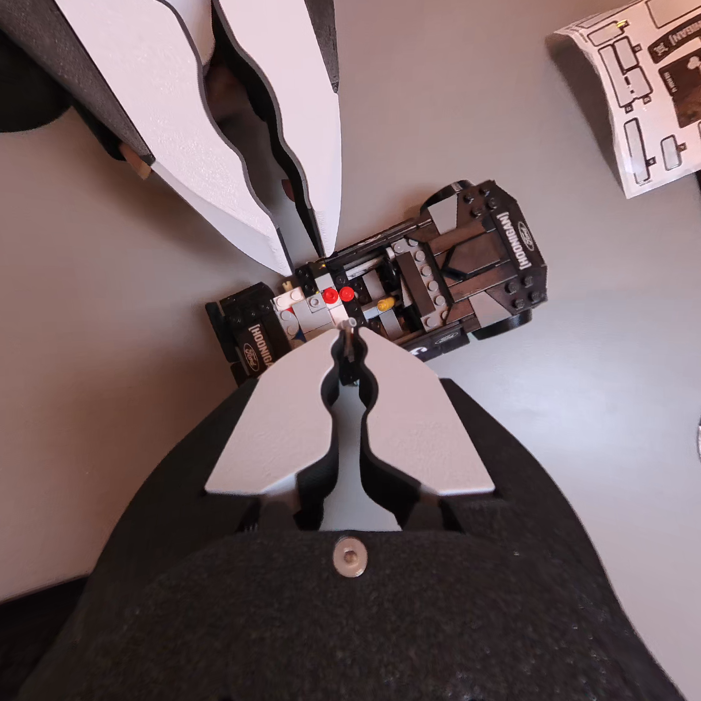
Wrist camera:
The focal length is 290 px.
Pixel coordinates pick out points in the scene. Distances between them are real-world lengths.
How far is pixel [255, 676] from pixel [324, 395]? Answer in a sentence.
The distance is about 61 millimetres.
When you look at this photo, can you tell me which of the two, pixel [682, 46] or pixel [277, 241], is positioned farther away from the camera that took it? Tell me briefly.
Pixel [682, 46], by depth.
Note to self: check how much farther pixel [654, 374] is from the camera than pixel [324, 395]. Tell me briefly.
About 69 millimetres.
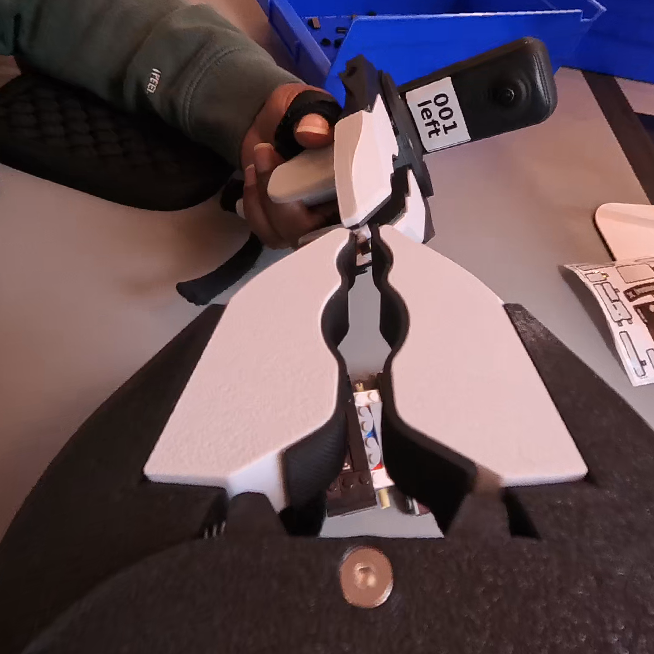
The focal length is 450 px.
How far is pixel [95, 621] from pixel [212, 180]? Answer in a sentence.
The distance is about 314 millimetres.
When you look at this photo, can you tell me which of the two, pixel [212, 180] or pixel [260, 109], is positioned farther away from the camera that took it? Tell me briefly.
Pixel [212, 180], by depth.
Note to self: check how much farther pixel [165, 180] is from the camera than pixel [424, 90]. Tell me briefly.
About 73 millimetres.
